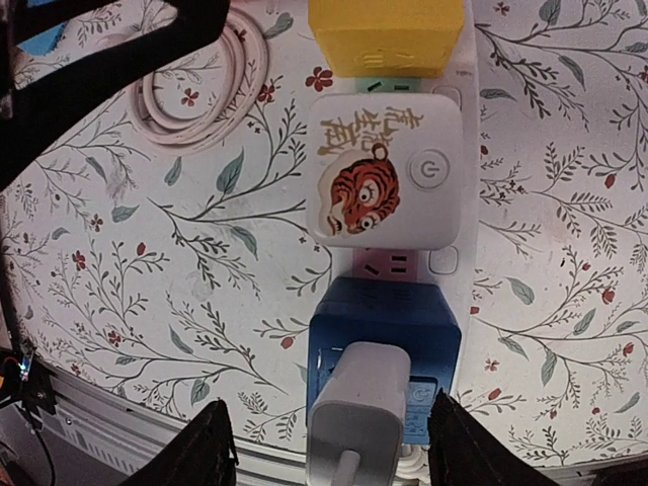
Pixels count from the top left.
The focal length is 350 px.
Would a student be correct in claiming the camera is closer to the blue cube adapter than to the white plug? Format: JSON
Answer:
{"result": "no"}
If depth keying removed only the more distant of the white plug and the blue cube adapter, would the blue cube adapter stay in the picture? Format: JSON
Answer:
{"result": "no"}
